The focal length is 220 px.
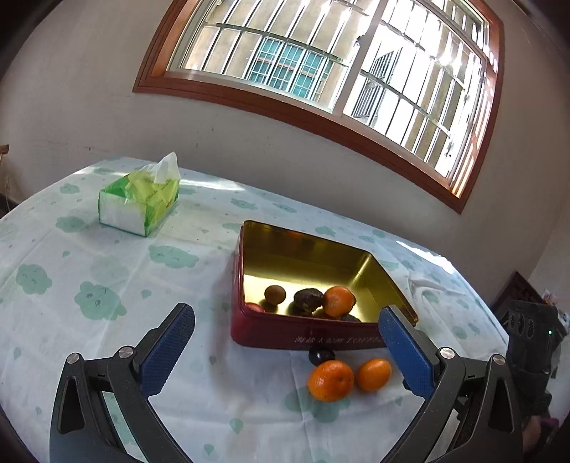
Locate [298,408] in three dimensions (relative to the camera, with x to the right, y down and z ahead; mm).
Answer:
(11, 145, 150)

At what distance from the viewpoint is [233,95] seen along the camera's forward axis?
1.896 ft

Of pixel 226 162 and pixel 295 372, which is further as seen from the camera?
pixel 226 162

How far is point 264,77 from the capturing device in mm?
734

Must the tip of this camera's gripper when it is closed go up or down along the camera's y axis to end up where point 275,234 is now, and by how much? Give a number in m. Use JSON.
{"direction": "up", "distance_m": 0.045}

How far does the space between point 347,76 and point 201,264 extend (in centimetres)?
84.4

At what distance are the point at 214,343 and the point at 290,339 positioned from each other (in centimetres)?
7.3

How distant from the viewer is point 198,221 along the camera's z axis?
0.36m

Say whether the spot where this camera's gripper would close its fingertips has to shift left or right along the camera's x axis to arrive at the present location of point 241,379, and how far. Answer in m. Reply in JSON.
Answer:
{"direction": "left", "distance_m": 0.038}

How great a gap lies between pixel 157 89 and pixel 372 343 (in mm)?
899

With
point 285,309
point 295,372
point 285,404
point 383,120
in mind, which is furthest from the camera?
point 383,120

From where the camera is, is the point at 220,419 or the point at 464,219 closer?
the point at 220,419

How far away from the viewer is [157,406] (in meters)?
0.11

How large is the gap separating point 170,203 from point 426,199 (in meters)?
0.96

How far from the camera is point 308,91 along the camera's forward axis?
30.38 inches

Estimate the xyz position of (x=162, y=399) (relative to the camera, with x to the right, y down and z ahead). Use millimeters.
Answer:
(-94, 120, 114)

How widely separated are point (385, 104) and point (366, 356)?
41.26 inches

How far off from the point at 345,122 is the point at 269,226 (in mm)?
654

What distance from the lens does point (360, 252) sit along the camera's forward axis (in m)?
0.38

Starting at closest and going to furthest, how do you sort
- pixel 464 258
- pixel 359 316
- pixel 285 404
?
1. pixel 285 404
2. pixel 359 316
3. pixel 464 258

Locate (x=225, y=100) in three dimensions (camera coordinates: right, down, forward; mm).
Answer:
(-197, -456, 584)

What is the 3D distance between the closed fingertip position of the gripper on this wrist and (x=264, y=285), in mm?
158

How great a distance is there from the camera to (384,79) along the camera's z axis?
746 mm

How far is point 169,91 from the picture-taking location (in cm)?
53.6

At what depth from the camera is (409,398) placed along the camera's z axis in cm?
17.7

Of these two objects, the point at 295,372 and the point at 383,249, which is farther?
the point at 383,249

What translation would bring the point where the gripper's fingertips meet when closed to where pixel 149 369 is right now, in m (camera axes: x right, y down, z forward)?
(-0.049, 0.012, -0.073)
